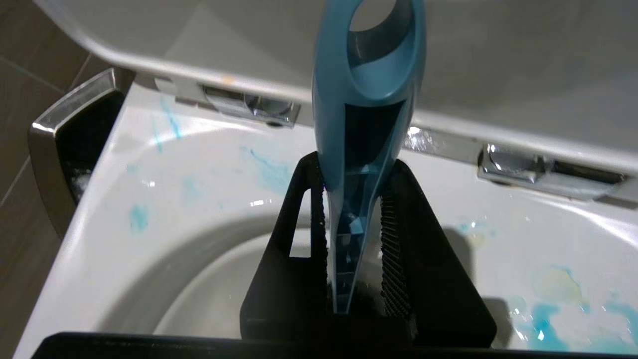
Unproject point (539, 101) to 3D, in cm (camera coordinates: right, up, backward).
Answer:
(8.3, 2.9, -12.2)

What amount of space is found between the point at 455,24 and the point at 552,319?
0.150m

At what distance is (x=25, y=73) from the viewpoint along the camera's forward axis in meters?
0.425

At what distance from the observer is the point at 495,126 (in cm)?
14.2

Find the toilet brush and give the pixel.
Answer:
(359, 149)

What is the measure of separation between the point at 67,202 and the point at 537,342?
48.7 cm

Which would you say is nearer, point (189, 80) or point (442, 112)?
point (442, 112)

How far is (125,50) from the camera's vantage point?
19.3cm

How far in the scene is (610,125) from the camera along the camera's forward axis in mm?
120

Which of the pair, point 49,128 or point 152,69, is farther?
point 49,128

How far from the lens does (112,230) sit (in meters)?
0.220

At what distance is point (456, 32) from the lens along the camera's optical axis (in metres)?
0.105

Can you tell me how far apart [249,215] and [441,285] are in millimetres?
153

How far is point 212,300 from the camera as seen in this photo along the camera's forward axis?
0.940ft

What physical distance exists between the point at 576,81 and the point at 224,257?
0.806 ft

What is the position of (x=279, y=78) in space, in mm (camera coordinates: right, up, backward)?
(-21, 52, -165)

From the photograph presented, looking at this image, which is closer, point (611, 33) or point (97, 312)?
point (611, 33)

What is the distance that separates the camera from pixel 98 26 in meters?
0.177
